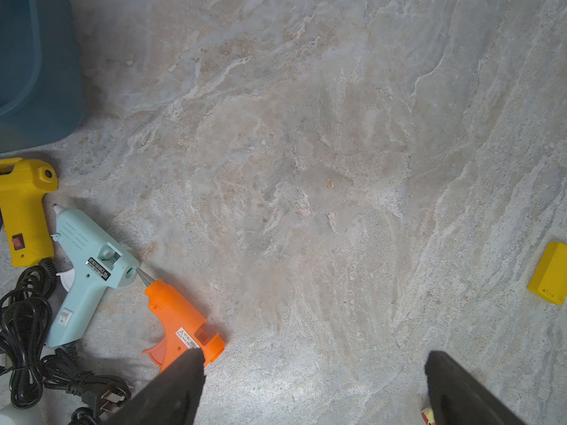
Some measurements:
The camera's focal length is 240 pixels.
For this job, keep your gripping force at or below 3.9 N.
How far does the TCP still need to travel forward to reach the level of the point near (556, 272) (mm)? 160 mm
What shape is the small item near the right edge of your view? It is a rectangular block.
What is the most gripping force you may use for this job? 3.9 N
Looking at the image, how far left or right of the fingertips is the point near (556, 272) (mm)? right 272 mm
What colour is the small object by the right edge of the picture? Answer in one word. Yellow
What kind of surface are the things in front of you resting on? They are on a grey, stone-patterned surface with pale veins.
